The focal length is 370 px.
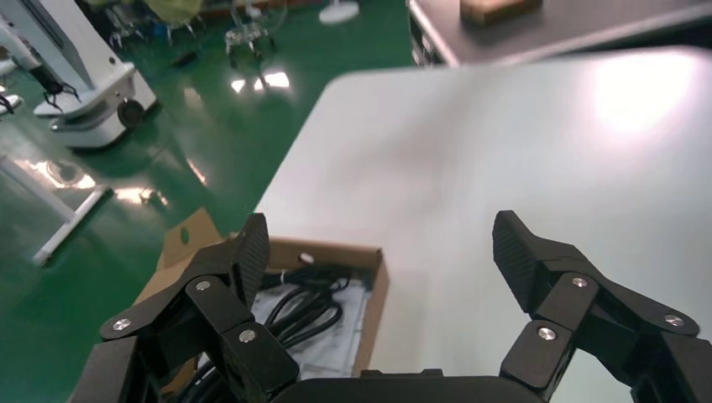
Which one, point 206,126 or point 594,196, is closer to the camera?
point 594,196

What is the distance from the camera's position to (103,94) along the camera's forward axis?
2080mm

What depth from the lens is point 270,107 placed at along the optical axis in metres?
2.209

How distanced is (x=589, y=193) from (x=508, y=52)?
87.2cm

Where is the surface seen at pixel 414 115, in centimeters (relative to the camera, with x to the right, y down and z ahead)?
(8.5, -13.5, 54.2)

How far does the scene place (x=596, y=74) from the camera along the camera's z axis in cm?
54.0

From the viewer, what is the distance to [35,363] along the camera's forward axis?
127.7 cm

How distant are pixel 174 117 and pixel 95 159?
0.502 m

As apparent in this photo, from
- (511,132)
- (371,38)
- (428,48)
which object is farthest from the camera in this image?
(371,38)

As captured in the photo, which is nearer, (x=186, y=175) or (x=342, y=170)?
(x=342, y=170)

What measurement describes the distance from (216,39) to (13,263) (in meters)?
2.197

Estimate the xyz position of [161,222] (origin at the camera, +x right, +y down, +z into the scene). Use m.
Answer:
(-0.899, 0.073, 1.672)

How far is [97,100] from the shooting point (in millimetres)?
2045

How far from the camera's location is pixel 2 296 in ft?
4.936

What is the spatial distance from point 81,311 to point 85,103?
4.018 feet

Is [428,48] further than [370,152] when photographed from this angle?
Yes

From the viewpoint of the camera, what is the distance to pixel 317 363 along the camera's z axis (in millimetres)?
322

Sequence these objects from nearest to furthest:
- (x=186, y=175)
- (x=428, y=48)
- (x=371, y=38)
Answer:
(x=428, y=48) → (x=186, y=175) → (x=371, y=38)

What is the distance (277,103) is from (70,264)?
1.337 meters

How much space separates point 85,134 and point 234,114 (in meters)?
0.864

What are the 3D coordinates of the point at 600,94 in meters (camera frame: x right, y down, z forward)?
(0.341, -0.157, 0.507)

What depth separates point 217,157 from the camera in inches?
76.56

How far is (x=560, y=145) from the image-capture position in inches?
17.89
